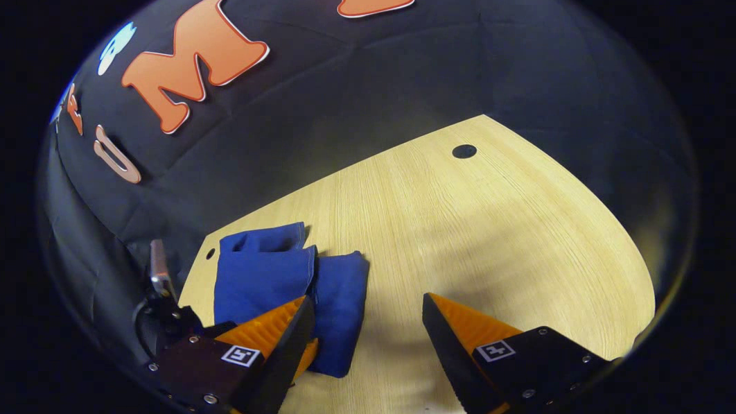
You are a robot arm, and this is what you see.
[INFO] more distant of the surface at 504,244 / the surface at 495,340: The surface at 504,244
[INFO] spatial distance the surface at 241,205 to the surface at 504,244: 735 mm
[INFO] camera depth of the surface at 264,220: 610 mm
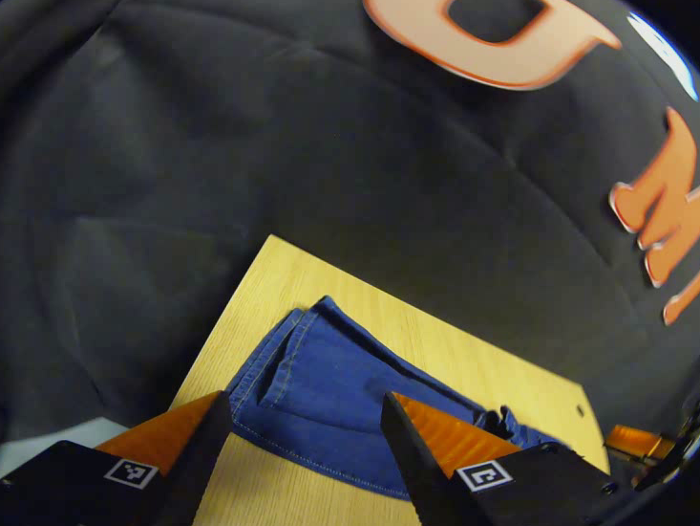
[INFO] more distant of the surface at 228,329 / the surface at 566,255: The surface at 566,255
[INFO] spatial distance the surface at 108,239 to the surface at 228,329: 336 mm
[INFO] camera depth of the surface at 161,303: 484 mm
